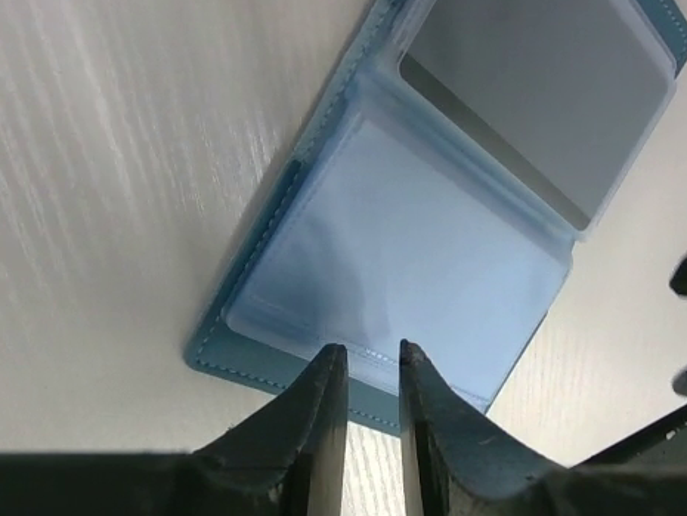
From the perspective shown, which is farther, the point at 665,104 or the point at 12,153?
the point at 665,104

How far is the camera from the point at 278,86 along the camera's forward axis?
134mm

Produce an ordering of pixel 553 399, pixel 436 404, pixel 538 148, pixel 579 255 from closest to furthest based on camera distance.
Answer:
pixel 436 404
pixel 538 148
pixel 579 255
pixel 553 399

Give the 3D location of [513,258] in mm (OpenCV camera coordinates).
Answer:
(52, 0, 174)

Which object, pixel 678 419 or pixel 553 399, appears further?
pixel 678 419

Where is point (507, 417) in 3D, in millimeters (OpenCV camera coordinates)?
(61, 59, 210)

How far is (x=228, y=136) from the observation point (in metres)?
0.133

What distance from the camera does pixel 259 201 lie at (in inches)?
5.55

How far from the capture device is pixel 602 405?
235 mm

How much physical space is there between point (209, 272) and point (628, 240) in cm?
15.3

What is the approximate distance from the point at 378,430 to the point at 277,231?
7.9cm

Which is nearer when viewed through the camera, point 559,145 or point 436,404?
point 436,404

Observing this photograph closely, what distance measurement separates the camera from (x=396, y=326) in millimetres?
163

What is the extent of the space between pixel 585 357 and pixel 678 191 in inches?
2.81

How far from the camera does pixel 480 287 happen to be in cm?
17.1

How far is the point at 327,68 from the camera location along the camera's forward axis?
0.138m

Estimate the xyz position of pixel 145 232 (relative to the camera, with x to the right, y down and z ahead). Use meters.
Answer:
(-0.044, -0.005, 0.131)

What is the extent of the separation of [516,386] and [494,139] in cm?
9.6

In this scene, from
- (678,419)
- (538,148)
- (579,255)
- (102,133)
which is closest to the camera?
(102,133)

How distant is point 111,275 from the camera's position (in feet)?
0.430

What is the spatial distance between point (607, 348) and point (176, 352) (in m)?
0.167

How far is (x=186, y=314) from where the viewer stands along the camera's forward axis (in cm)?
14.2

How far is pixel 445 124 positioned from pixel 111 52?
0.079 metres
